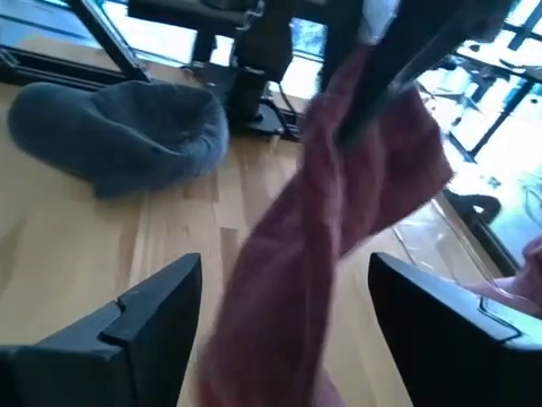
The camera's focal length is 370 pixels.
Question: camera to pixel (505,145) distance pls
Answer: 141.3 in

Question: From where this photo was taken, how far away is pixel (472,93)?
Answer: 149.5 in

Question: Now find how far pixel (349,353) is from pixel (505,145).
Answer: 155.8 in

Question: Estimate the camera's range to pixel (349,353).
Answer: 14.1 in

